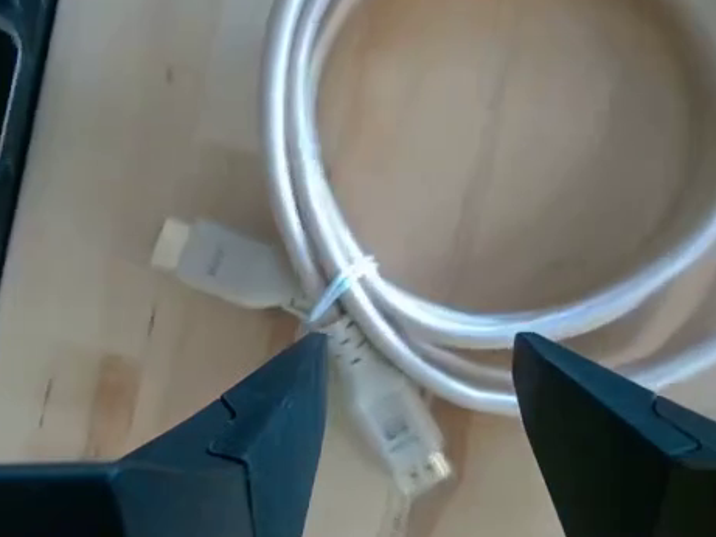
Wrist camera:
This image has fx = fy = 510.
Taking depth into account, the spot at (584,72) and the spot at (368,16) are 6.5 centimetres apart.
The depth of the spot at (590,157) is 14.1 centimetres.
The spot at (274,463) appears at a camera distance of 6.8 centimetres.
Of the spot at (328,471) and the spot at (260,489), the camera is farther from the spot at (328,471).
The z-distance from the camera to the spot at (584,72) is 14.1 centimetres.
